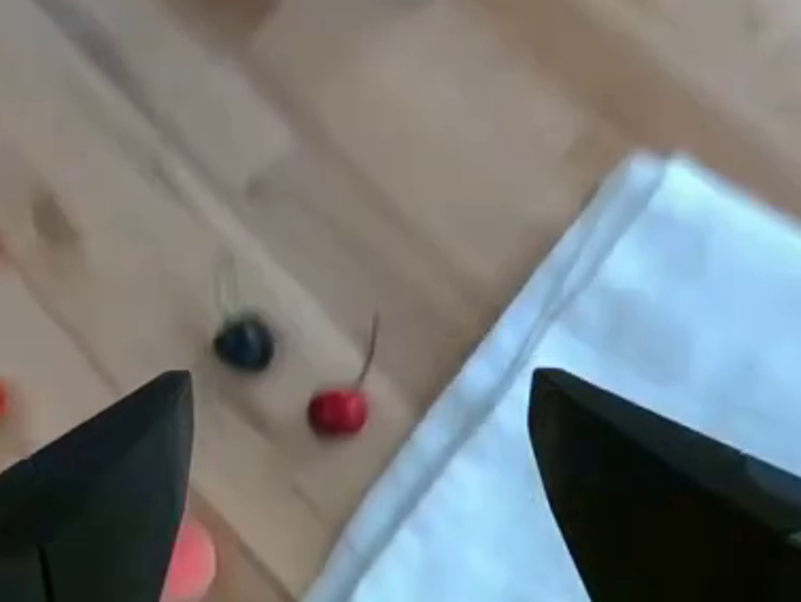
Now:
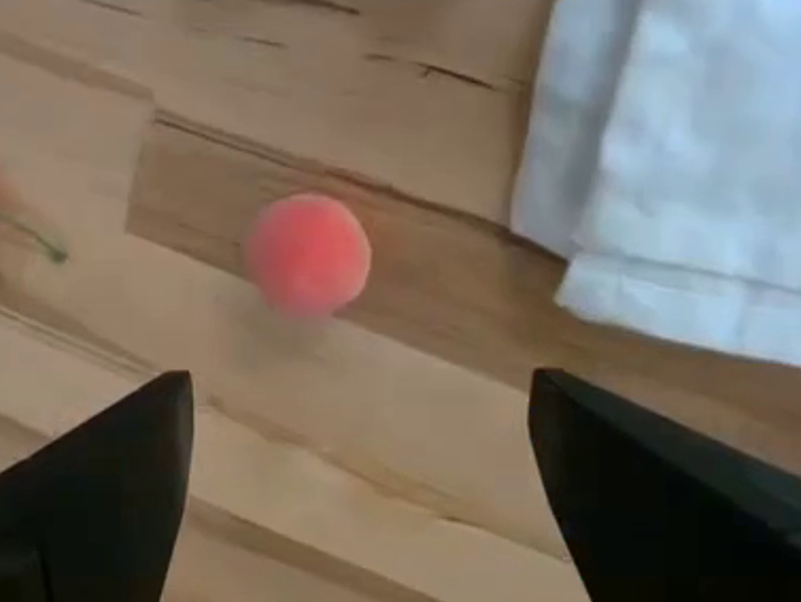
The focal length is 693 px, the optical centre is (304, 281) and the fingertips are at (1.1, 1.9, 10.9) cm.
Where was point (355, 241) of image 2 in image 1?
[207, 564]
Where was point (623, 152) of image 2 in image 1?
[367, 596]
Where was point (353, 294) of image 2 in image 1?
[189, 599]
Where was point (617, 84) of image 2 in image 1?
[377, 557]
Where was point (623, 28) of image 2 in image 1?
[393, 527]
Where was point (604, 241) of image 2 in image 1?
out of view
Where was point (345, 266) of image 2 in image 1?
[192, 577]
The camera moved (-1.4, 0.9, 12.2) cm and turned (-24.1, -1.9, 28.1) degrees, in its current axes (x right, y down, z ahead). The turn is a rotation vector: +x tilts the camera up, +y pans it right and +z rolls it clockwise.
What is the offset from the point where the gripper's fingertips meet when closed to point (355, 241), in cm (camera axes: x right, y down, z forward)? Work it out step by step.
In image 1: (207, 564)
Lens distortion: small
With the camera's turn undone = (207, 564) rotated by (24.1, 1.9, -28.1) degrees = (302, 274)
Disparity in x = 302 - 355 = -53 px
Pixels from centre = 302 - 304 = -2 px
Depth = (focal length * move right - pixels from centre * move ahead) / disparity = (693 * (-1.4) - (-2) * 12.2) / (-53) = (-970.2 - (-24.4)) / (-53) = -945.8 / (-53) = 17.8 cm
Right of the camera = (x - centre x) * depth / focal length = (355 - 304) * 17.8 / 693 = 1.3 cm
Down from the camera = (y - centre y) * depth / focal length = (241 - 281) * 17.8 / 693 = -1.0 cm
Offset = (right, down, depth) - fingertips = (1.3, -1.0, 17.8) - (1.1, 1.9, 10.9) = (0.2, -2.9, 6.9) cm
Would closing now pinch that exact spot? no
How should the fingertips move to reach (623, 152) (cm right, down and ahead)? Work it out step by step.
In image 1: (367, 596)
Lens distortion: small
With the camera's turn undone = (367, 596) rotated by (24.1, 1.9, -28.1) degrees = (447, 231)
Disparity in x = 447 - 623 = -176 px
Pixels from centre = 447 - 304 = 143 px
Depth = (focal length * move right - pixels from centre * move ahead) / disparity = (693 * (-1.4) - 143 * 12.2) / (-176) = (-970.2 - 1744.6) / (-176) = -2714.8 / (-176) = 15.4 cm
Right of the camera = (x - centre x) * depth / focal length = (623 - 304) * 15.4 / 693 = 7.1 cm
Down from the camera = (y - centre y) * depth / focal length = (152 - 281) * 15.4 / 693 = -2.9 cm
Offset = (right, down, depth) - fingertips = (7.1, -2.9, 15.4) - (1.1, 1.9, 10.9) = (6.0, -4.8, 4.5) cm
Would closing now pinch that exact spot? no
